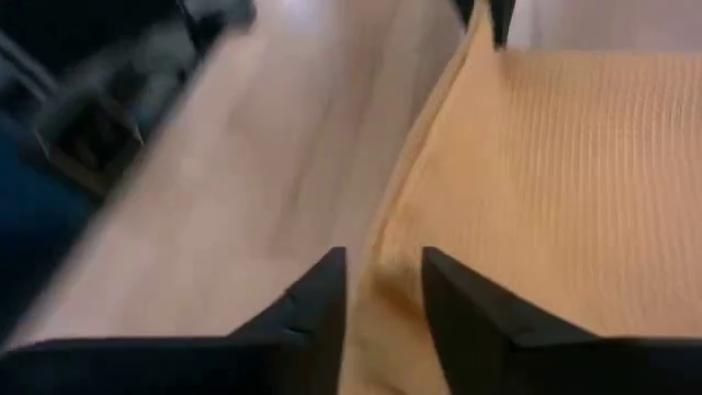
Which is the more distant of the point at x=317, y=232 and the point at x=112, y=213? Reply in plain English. The point at x=112, y=213 is farther.
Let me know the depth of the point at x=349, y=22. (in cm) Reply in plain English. About 25.6 cm from the camera.
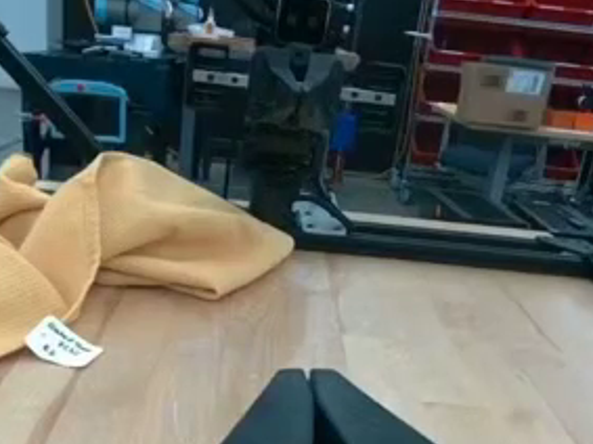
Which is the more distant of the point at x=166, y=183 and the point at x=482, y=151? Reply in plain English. The point at x=482, y=151 is farther.
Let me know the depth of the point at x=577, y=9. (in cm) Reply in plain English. About 394.4 cm from the camera.
